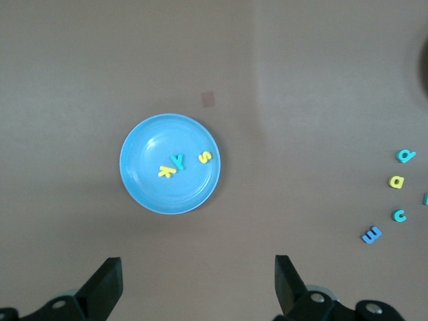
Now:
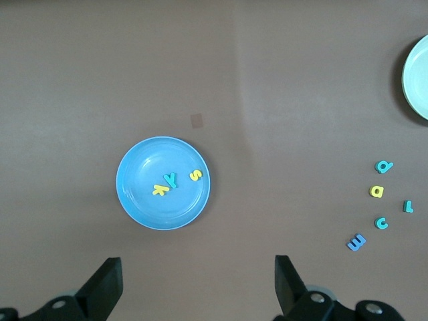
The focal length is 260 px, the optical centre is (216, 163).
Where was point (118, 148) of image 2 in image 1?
[123, 125]
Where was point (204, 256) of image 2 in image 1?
[210, 243]
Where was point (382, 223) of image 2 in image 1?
[400, 216]
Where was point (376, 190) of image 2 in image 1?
[396, 181]
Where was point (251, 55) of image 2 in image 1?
[270, 29]
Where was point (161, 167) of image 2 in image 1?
[168, 147]
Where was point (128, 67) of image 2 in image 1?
[136, 38]
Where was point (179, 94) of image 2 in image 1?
[190, 69]
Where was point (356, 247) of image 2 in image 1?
[371, 239]
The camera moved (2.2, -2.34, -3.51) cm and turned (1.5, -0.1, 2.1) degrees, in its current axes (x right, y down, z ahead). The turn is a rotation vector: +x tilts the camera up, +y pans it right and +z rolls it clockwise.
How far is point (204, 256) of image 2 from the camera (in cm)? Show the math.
In image 1: (210, 243)
Lens distortion: small
Without the rotation = (210, 243) rotated by (-1.5, 0.1, -2.1) degrees = (213, 251)
Disparity in x = 213 - 204 = 9 px, too small to triangulate
Depth: about 57.8 cm
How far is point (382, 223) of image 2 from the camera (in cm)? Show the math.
In image 1: (400, 216)
Lens distortion: small
Without the rotation = (400, 216) rotated by (-1.5, 0.1, -2.1) degrees = (404, 216)
Disparity in x = 404 - 382 = 22 px
Pixels from centre = 404 - 216 = 188 px
Depth = (focal length * move right - pixels from centre * move ahead) / disparity = (260 * 2.2 - 188 * (-3.51)) / 22 = (572 - (-659.88)) / 22 = 1231.88 / 22 = 56.0 cm
